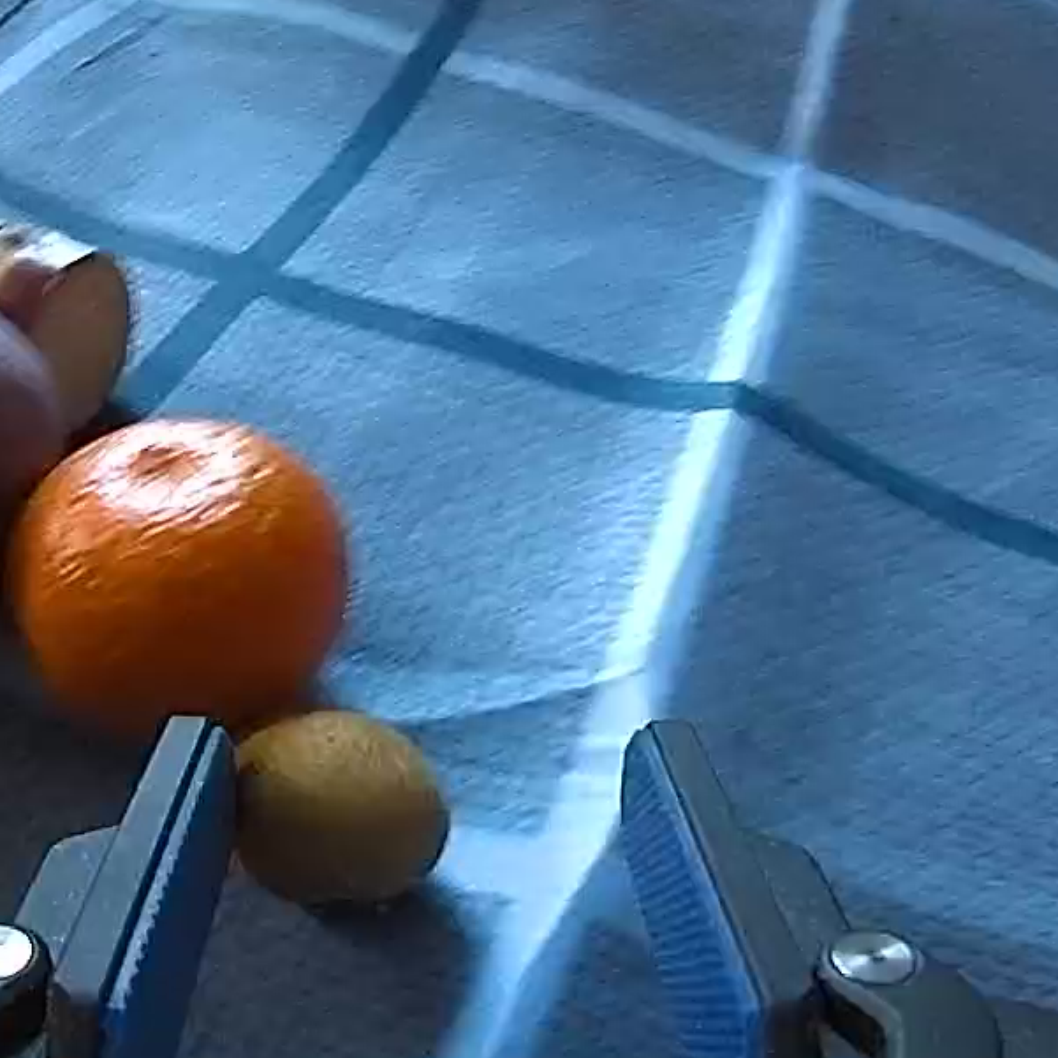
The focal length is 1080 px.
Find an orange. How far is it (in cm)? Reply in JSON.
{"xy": [178, 569], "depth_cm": 12.8}
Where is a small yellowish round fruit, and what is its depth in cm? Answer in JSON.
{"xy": [335, 814], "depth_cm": 11.7}
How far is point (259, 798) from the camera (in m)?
0.119
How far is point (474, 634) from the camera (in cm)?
16.3
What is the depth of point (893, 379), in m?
0.214
